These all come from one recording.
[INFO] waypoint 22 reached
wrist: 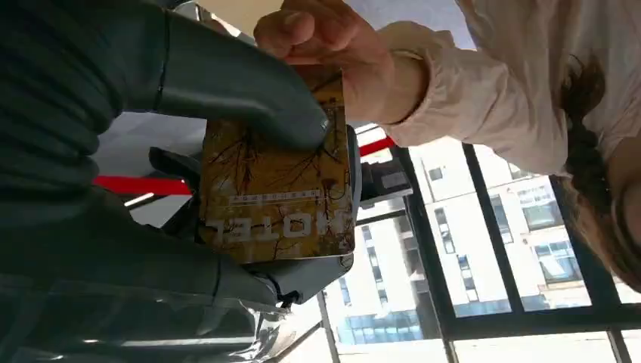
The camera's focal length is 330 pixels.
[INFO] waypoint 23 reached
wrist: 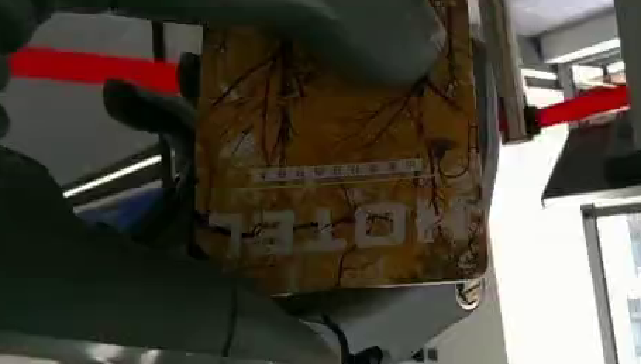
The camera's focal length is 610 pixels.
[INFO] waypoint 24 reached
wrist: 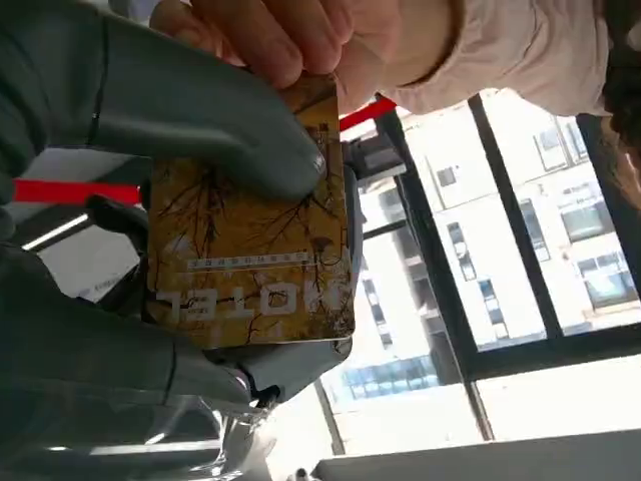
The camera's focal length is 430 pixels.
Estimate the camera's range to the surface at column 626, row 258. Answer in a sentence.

Its depth is about 2.81m.

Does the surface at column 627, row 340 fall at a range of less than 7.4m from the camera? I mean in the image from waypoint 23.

yes

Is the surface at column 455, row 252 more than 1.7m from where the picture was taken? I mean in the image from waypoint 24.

yes

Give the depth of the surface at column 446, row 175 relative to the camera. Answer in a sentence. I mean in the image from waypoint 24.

It's roughly 3.33m from the lens.

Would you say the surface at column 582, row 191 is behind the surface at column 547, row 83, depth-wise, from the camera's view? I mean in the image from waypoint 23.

no

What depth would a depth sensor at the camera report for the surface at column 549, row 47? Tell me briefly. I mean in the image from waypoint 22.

About 0.58m from the camera.

